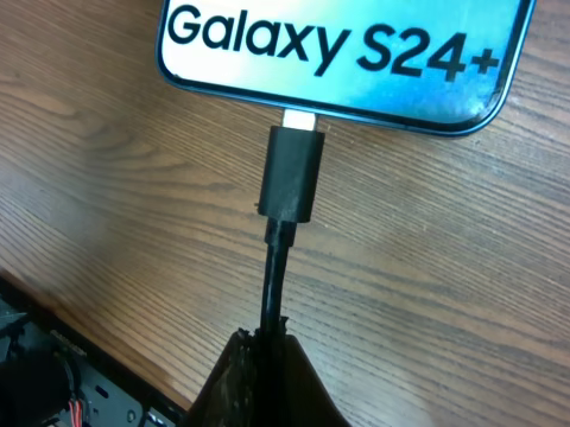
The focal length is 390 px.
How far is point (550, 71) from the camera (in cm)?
23.6
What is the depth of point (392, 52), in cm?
7.2
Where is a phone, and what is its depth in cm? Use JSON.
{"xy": [403, 64], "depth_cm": 7.2}
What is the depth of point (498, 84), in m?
0.07
